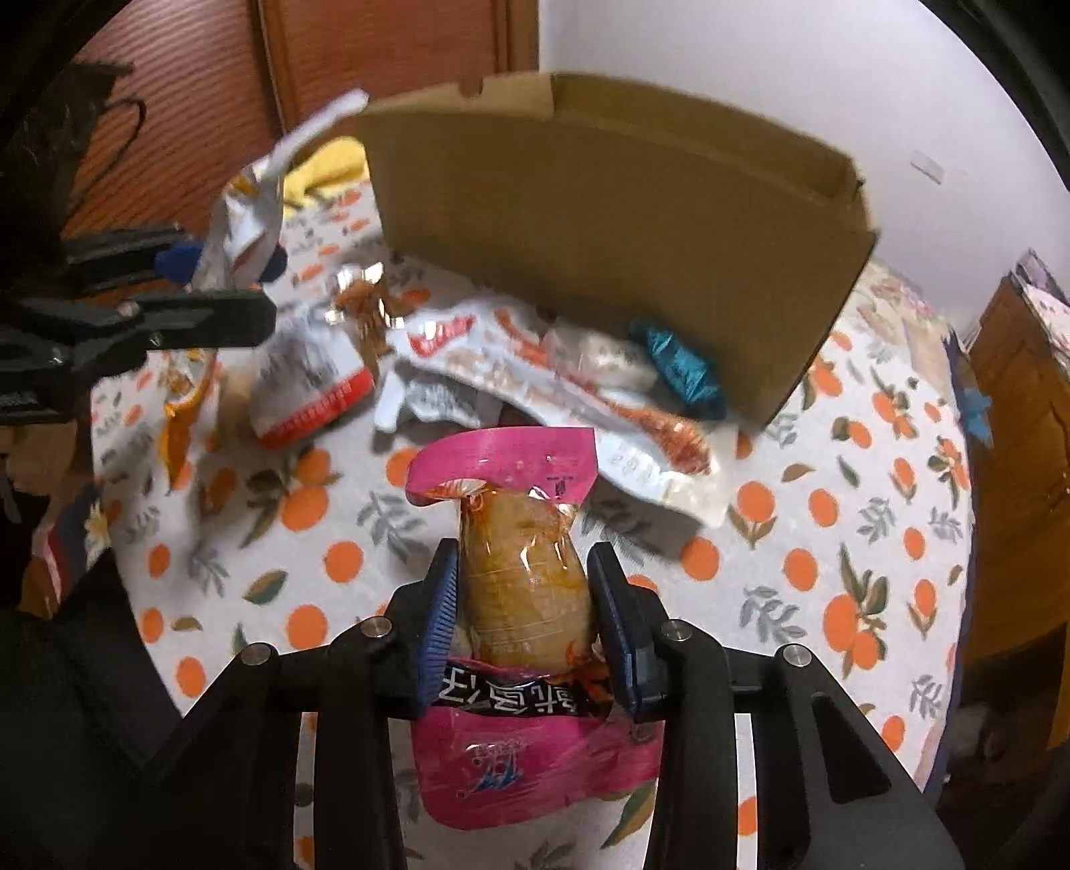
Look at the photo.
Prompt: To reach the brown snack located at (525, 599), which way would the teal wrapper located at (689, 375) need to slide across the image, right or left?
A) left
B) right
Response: A) left

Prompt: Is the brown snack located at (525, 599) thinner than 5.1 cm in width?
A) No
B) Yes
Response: B) Yes

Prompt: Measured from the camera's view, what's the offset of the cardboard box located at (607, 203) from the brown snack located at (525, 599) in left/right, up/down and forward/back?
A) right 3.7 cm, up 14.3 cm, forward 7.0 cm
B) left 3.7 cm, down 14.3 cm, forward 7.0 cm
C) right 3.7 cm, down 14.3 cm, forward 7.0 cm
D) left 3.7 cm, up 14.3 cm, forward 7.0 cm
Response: A) right 3.7 cm, up 14.3 cm, forward 7.0 cm

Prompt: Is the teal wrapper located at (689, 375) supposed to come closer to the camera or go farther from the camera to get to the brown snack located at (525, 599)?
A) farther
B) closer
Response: B) closer

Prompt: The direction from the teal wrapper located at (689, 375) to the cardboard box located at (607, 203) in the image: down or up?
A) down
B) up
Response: B) up

